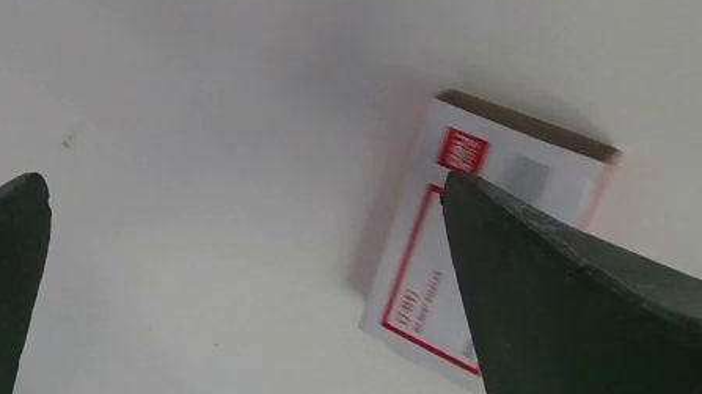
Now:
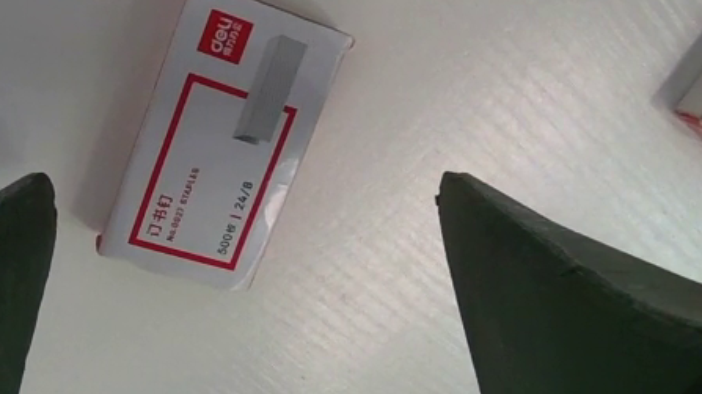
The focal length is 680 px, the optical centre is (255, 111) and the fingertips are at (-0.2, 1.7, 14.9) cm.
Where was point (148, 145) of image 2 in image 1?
[394, 244]
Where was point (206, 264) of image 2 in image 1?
[452, 363]
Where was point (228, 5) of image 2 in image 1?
[464, 124]
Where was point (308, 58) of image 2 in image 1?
[554, 181]
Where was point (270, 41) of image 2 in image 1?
[509, 160]
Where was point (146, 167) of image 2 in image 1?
[394, 262]
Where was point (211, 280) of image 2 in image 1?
[456, 378]
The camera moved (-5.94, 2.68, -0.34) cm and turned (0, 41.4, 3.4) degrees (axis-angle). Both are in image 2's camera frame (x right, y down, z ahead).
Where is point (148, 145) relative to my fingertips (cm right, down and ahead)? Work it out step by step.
Match in image 1: (394, 244)
Lens distortion: small
Without the rotation = (394, 244) rotated by (0, -41.4, -3.4) degrees = (-125, 268)
Parallax in x = -125 − 148 = -273 px
Pixels from centre = -125 − 255 = -380 px
Depth = (focal length × move right − pixels from centre × move ahead) / parallax = (680 × (-5.94) − (-380) × (-0.34)) / (-273) = (-4039.2 − 129.2) / (-273) = -4168.4 / (-273) = 15.3 cm
Right of the camera = (x − centre x) × depth / focal length = (148 − 255) × 15.3 / 680 = -2.4 cm
Down from the camera = (y − centre y) × depth / focal length = (145 − 111) × 15.3 / 680 = 0.8 cm
From the fingertips = (right, down, depth) − fingertips = (-2.4, 0.8, 15.3) − (-0.2, 1.7, 14.9) = (-2.2, -0.9, 0.4) cm
Between the fingers? maybe
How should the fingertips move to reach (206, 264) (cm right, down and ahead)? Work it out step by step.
Match in image 1: (452, 363)
Lens distortion: small
Without the rotation = (452, 363) rotated by (0, -41.4, -3.4) degrees = (-49, 379)
Parallax in x = -49 − 206 = -255 px
Pixels from centre = -49 − 255 = -304 px
Depth = (focal length × move right − pixels from centre × move ahead) / parallax = (680 × (-5.94) − (-304) × (-0.34)) / (-255) = (-4039.2 − 103.36) / (-255) = -4142.56 / (-255) = 16.2 cm
Right of the camera = (x − centre x) × depth / focal length = (206 − 255) × 16.2 / 680 = -1.2 cm
Down from the camera = (y − centre y) × depth / focal length = (264 − 111) × 16.2 / 680 = 3.6 cm
From the fingertips = (right, down, depth) − fingertips = (-1.2, 3.6, 16.2) − (-0.2, 1.7, 14.9) = (-1.0, 1.9, 1.3) cm
Between the fingers? no
